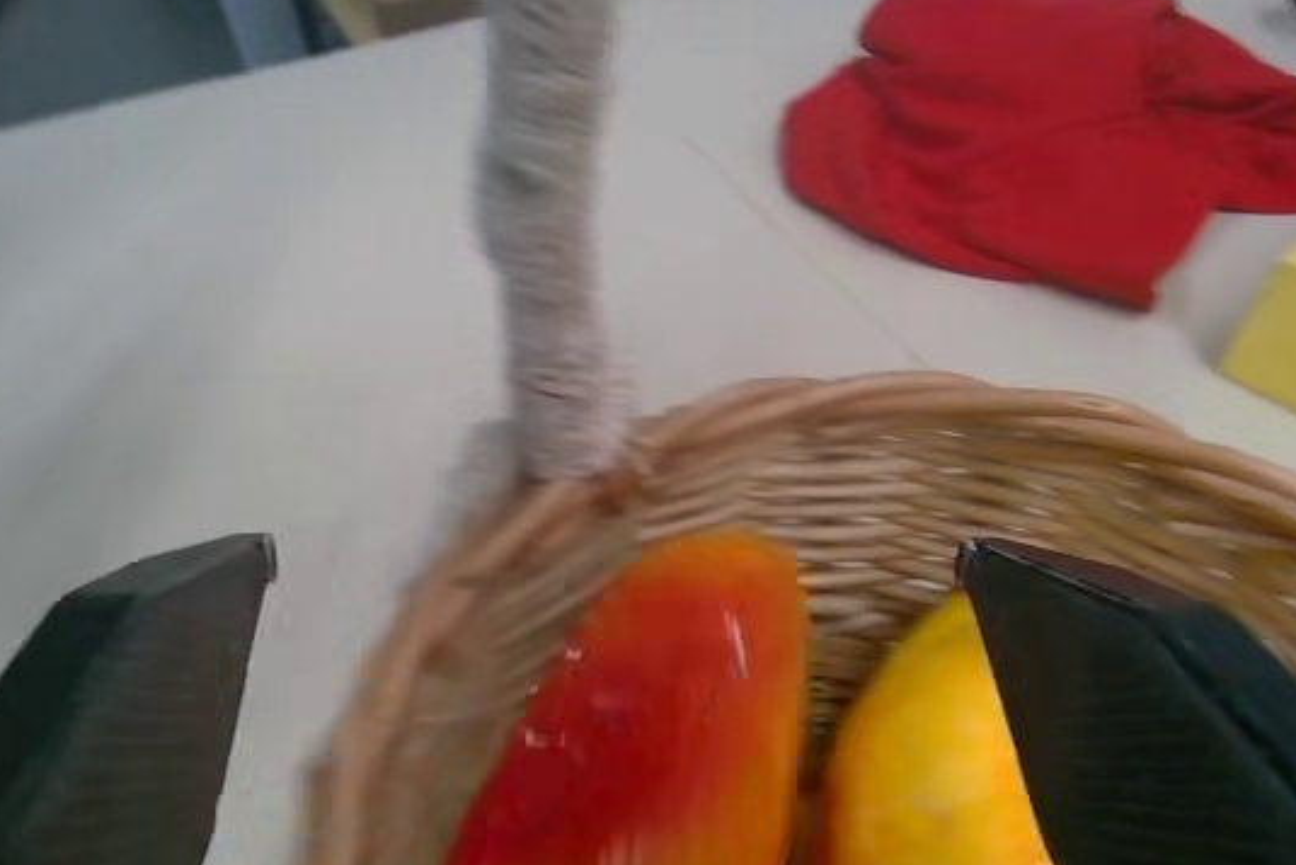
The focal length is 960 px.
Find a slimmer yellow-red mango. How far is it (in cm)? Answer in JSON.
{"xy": [616, 858], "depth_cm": 15.0}
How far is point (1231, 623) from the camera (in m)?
0.072
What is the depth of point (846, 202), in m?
0.434
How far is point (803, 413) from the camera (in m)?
0.201
